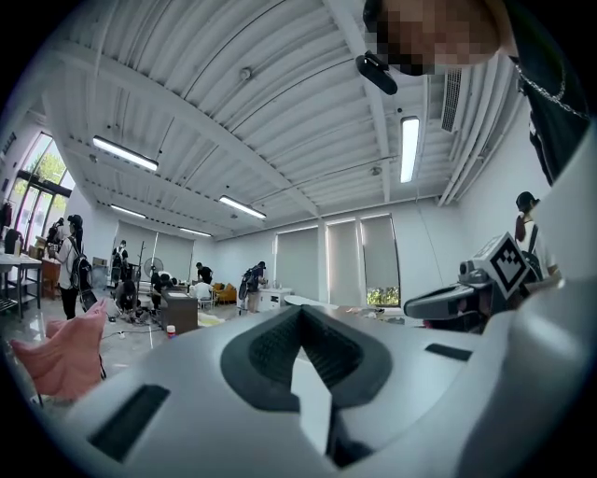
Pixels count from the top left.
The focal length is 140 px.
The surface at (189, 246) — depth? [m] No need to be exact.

4.7 meters

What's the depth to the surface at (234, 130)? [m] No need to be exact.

1.4 meters

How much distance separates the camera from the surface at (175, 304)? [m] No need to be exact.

1.5 meters

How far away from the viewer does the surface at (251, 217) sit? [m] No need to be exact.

4.2 meters

